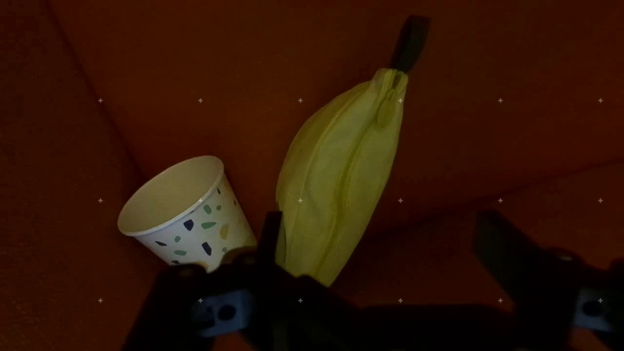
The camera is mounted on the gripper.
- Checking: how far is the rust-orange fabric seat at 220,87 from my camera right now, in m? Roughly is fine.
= 0.30
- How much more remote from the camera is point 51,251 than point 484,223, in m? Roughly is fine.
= 0.06
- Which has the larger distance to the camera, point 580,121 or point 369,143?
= point 580,121
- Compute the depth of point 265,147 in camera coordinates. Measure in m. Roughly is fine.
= 0.33
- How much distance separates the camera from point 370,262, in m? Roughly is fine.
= 0.36
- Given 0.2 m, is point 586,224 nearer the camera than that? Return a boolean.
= false
